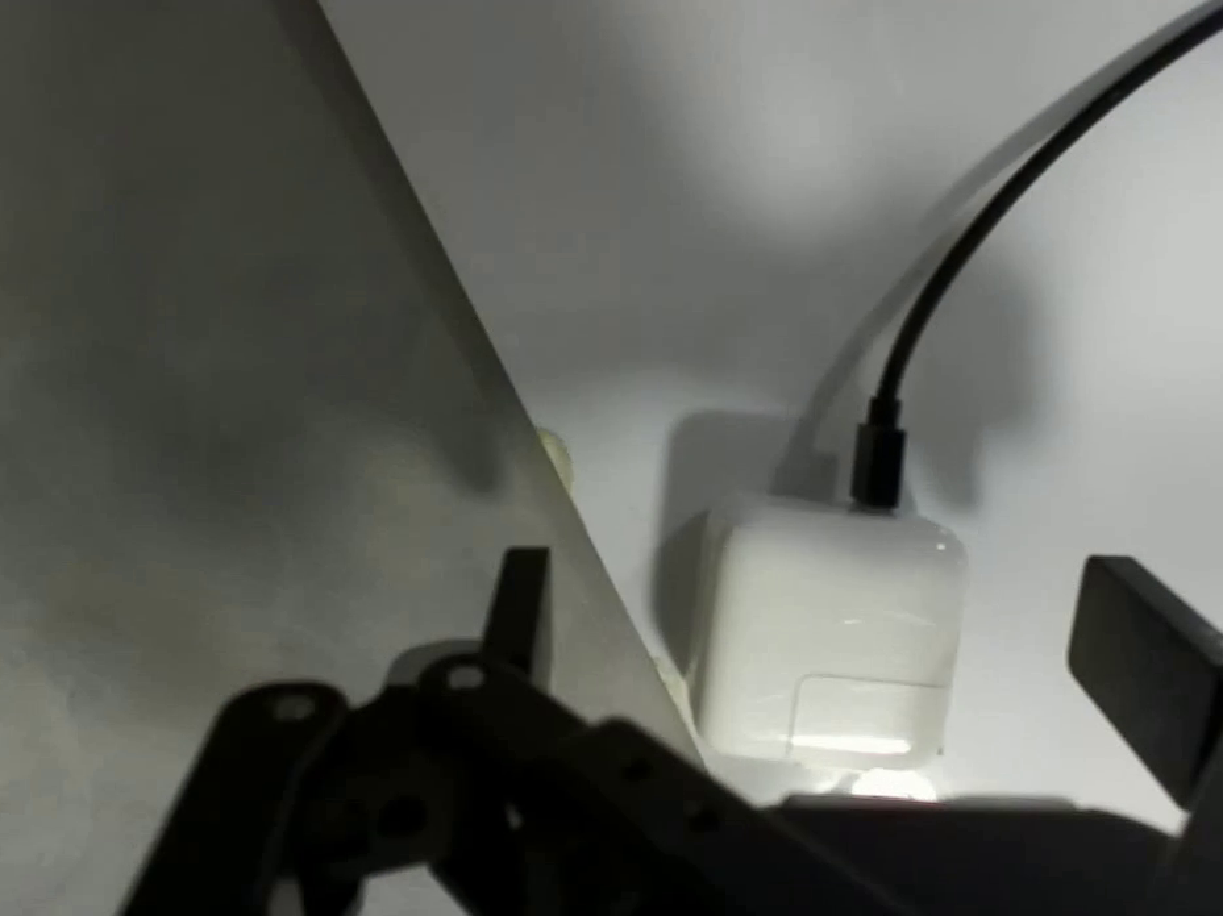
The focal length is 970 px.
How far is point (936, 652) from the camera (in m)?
0.16
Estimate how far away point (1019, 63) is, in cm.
17.8
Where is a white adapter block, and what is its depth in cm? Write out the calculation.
Pixel: (831, 581)
Endpoints: (695, 619), (955, 654)
Size in the image = √((955 - 695)² + (654 - 619)²) = 262 px
Real size ≈ 4.4 cm
Depth = focal length · real size / size in the image = 970 · 4.4 / 262 = 16.3 cm
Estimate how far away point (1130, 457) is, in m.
0.19
